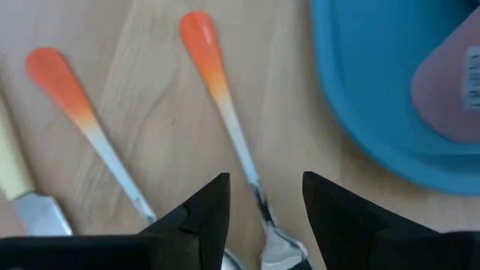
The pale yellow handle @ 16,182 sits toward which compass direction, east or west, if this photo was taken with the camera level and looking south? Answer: east
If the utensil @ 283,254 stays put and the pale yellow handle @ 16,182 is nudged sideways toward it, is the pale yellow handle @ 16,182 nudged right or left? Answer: right
